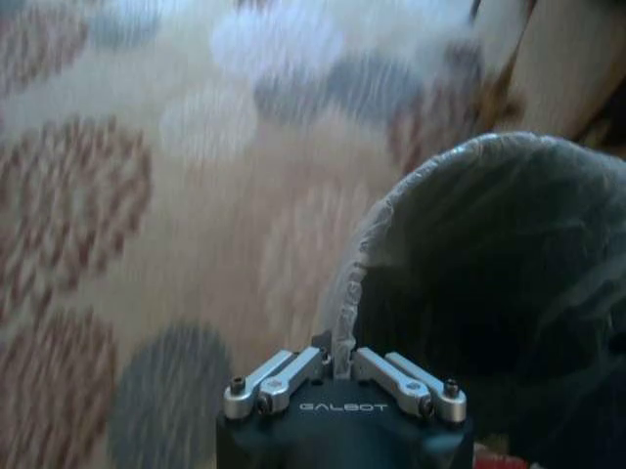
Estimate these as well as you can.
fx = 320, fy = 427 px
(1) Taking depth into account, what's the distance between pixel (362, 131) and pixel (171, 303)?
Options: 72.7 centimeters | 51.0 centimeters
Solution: 51.0 centimeters
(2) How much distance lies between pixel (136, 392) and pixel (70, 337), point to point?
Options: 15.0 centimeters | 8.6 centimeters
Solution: 15.0 centimeters
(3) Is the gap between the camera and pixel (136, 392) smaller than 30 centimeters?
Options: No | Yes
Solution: No
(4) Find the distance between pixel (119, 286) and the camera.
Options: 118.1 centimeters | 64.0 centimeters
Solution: 64.0 centimeters
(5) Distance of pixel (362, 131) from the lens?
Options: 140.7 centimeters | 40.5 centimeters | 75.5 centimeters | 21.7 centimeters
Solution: 75.5 centimeters
